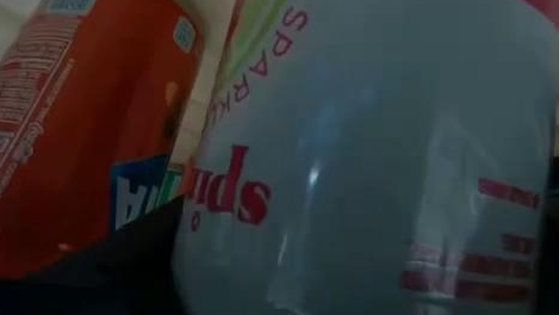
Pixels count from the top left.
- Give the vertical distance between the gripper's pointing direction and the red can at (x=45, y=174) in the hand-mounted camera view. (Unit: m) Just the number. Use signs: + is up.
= +0.004
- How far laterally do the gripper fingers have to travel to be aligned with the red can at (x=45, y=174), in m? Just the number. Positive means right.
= -0.086
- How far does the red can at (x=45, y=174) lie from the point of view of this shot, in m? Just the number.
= 0.109
